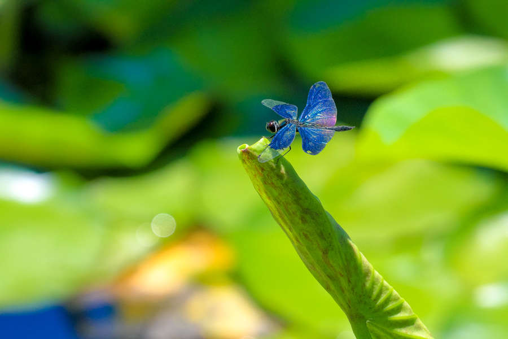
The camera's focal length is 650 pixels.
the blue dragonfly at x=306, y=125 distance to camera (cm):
27
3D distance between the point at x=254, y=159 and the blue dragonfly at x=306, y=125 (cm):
3
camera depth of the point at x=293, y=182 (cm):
25
